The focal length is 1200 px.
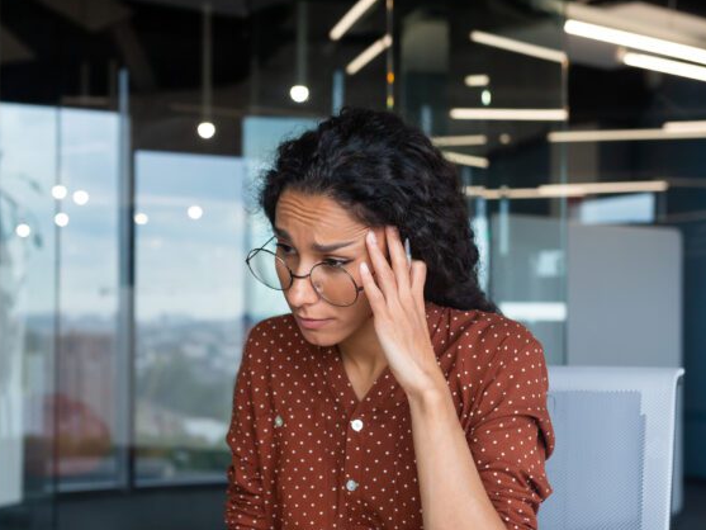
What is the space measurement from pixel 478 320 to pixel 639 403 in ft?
0.92

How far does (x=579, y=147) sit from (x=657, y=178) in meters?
0.32

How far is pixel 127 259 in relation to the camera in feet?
13.7

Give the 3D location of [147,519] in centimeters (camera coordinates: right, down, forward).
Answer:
(-73, 90, 420)

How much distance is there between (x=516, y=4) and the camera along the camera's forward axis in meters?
4.42

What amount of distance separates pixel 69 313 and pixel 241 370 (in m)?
2.37

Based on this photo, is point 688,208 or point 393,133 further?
point 688,208

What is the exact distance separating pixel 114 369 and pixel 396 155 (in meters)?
2.69

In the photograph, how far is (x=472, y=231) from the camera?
186 centimetres

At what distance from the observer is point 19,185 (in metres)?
4.02

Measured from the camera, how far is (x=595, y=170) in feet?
15.7

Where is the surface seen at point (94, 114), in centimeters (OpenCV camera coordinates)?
(-90, -53, 418)

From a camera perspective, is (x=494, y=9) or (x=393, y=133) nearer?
(x=393, y=133)

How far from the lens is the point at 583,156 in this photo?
4.79m

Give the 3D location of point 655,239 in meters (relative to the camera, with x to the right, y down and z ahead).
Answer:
(1.16, -0.10, 4.69)

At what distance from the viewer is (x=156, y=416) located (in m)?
4.27

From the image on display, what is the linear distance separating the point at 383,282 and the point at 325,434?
30 cm

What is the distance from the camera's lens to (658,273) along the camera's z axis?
15.4 feet

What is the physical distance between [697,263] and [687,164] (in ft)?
1.24

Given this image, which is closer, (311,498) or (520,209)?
(311,498)

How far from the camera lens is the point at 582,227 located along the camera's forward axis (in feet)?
15.5
